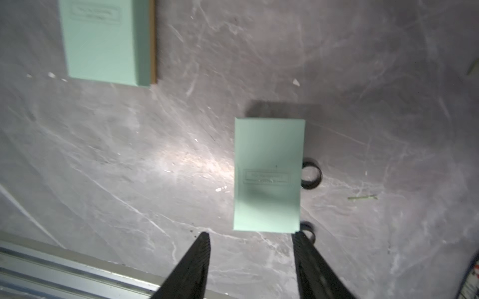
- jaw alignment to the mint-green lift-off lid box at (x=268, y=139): Right: 0.6 inches; up: 1.6 inches
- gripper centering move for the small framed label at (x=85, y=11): Left: 4.1 inches; up: 4.4 inches
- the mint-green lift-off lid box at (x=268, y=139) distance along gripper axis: 1.7 inches
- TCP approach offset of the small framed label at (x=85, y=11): 2.7 inches
